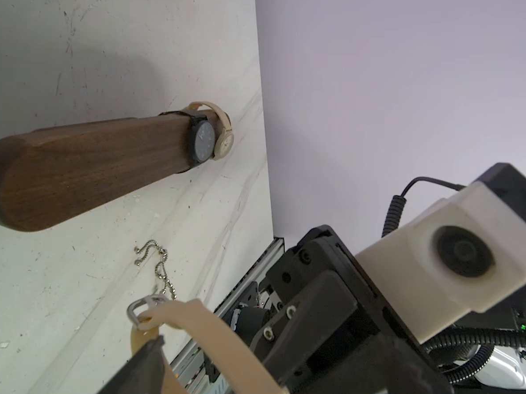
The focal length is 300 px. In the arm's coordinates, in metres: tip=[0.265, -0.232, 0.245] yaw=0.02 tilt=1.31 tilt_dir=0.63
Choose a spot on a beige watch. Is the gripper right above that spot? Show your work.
Beige watch: at (209, 339)
Spot straight below the gripper: (222, 348)
Offset right in the image ~ 0.002 m
Offset up in the image ~ 0.001 m
Image right, in the arm's axes = (cos(yaw), sin(yaw)) = (cos(0.02), sin(0.02)) = (1.000, 0.020)
Image up, in the arm's axes = (-sin(yaw), cos(yaw)) = (-0.020, 1.000)
Move = offset right * image right + offset up * image up = 0.002 * (1.000, 0.020) + 0.001 * (-0.020, 1.000) = (0.002, 0.001) m
New position = tip + move = (0.265, -0.232) + (0.002, 0.001) = (0.267, -0.231) m
Length of the move = sqrt(0.002**2 + 0.001**2) = 0.002 m
Lined up (within 0.02 m)? 0.002 < 0.02, so yes
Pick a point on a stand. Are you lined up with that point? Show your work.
Stand: at (82, 174)
Spot straight below the gripper: (222, 348)
Offset right in the image ~ 0.039 m (measured in the arm's xy plane; from this camera angle, the point appears left of the landing spot)
Offset up in the image ~ 0.069 m
Image right, in the arm's axes = (cos(yaw), sin(yaw)) = (cos(0.02), sin(0.02)) = (1.000, 0.020)
Image up, in the arm's axes = (-sin(yaw), cos(yaw)) = (-0.020, 1.000)
Move = offset right * image right + offset up * image up = 0.039 * (1.000, 0.020) + 0.069 * (-0.020, 1.000) = (0.038, 0.070) m
New position = tip + move = (0.265, -0.232) + (0.038, 0.070) = (0.303, -0.162) m
Length of the move = sqrt(0.038**2 + 0.070**2) = 0.080 m
Lined up (within 0.02 m)? 0.080 >= 0.02, so no
